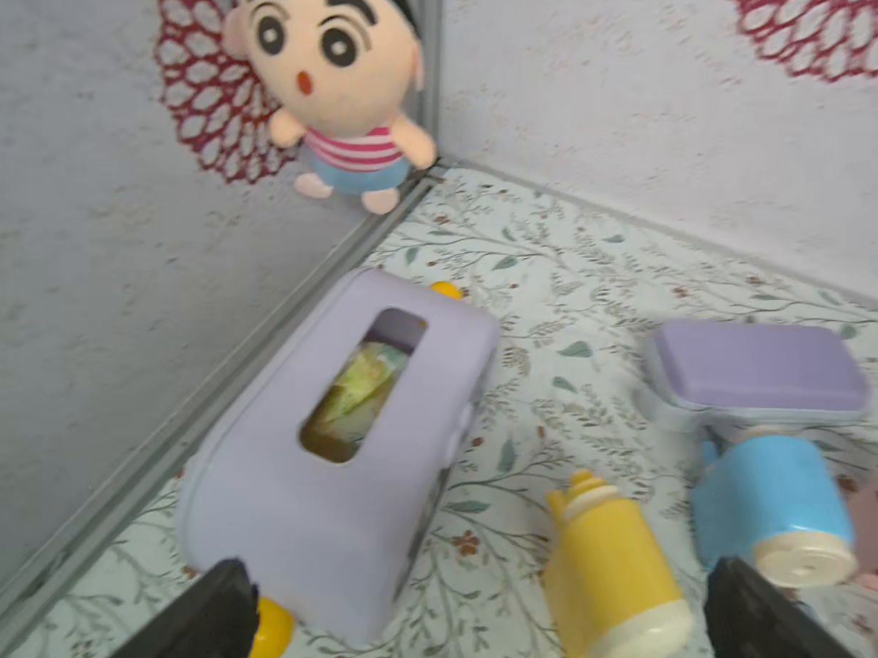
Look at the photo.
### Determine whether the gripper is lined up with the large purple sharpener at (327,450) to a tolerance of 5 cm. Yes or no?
No.

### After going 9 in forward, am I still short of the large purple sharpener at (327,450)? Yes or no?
No.

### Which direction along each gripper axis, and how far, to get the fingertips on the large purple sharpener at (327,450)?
Left by 8.3 cm, then down by 8.0 cm, then forward by 12.4 cm.

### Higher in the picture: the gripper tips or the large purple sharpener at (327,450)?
The large purple sharpener at (327,450).

